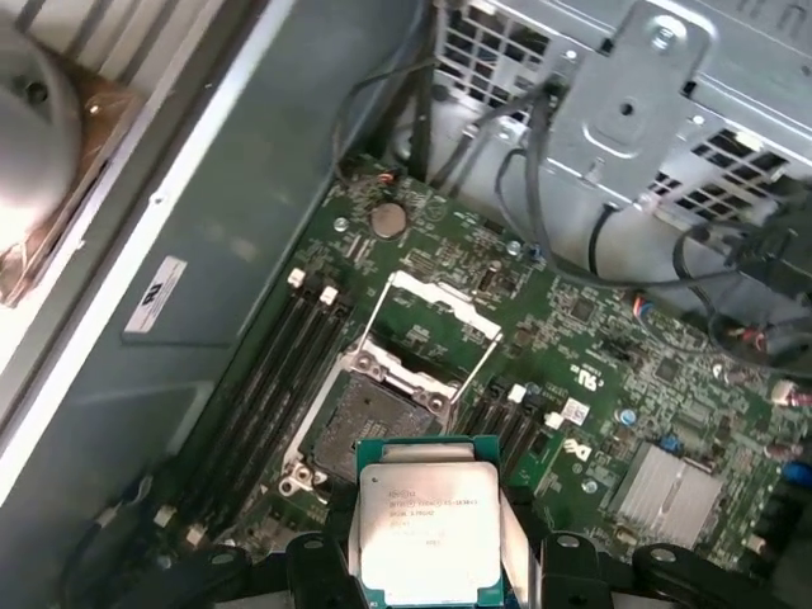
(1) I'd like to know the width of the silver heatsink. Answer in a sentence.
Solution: For the silver heatsink, the width is 1.8 inches.
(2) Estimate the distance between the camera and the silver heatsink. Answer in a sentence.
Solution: The camera depth at the silver heatsink is 10.6 inches.
